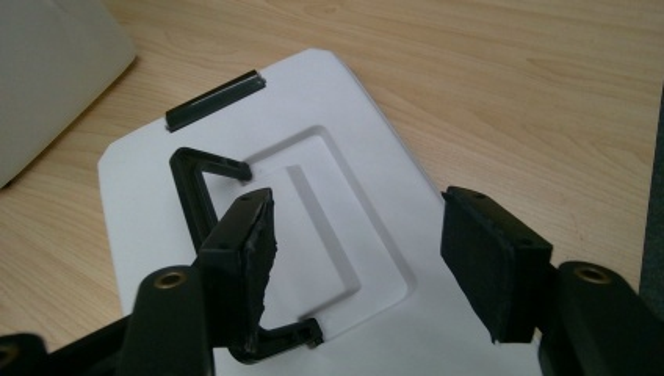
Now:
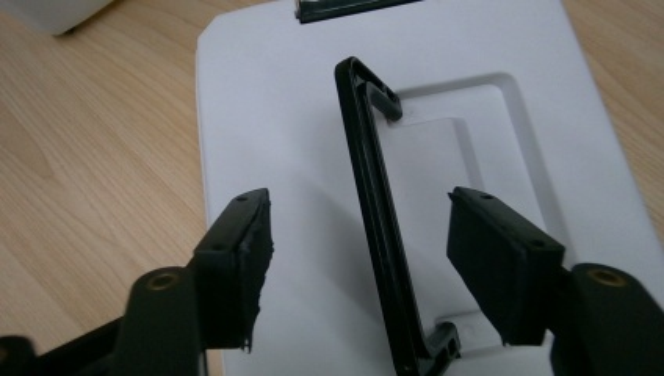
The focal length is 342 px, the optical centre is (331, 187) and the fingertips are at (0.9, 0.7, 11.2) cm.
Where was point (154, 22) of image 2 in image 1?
[73, 160]
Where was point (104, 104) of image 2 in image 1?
[38, 232]
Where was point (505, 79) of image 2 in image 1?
[320, 128]
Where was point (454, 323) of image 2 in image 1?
[318, 316]
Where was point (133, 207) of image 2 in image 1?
[68, 307]
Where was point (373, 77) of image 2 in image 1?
[207, 156]
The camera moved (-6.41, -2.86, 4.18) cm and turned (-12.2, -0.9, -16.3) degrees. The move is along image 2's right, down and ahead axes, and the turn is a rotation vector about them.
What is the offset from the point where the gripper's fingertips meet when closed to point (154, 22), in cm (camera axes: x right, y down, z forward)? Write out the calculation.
In image 1: (73, 160)
Lens distortion: small
Without the rotation = (73, 160) rotated by (12.2, 0.9, 16.3) degrees = (94, 10)
Shift in x = 94 - 154 = -60 px
Pixels from centre = 94 - 331 = -237 px
Depth = (focal length * move right - pixels from centre * move ahead) / shift = (342 * (-6.41) - (-237) * 4.18) / (-60) = (-2192.22 - (-990.66)) / (-60) = -1201.56 / (-60) = 20.0 cm
Right of the camera ≈ -10.5 cm
Down from the camera ≈ -9.8 cm
From the fingertips = (right, down, depth) - fingertips = (-10.5, -9.8, 20.0) - (0.9, 0.7, 11.2) = (-11.4, -10.5, 8.8) cm
Between the fingers? no
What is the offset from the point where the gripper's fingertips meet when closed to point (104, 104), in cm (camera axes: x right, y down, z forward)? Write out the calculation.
In image 1: (38, 232)
Lens distortion: small
Without the rotation = (38, 232) rotated by (12.2, 0.9, 16.3) degrees = (51, 76)
Shift in x = 51 - 104 = -53 px
Pixels from centre = 51 - 331 = -280 px
Depth = (focal length * move right - pixels from centre * move ahead) / shift = (342 * (-6.41) - (-280) * 4.18) / (-53) = (-2192.22 - (-1170.4)) / (-53) = -1021.82 / (-53) = 19.3 cm
Right of the camera ≈ -13.0 cm
Down from the camera ≈ -4.7 cm
From the fingertips = (right, down, depth) - fingertips = (-13.0, -4.7, 19.3) - (0.9, 0.7, 11.2) = (-13.9, -5.4, 8.1) cm
Between the fingers? no
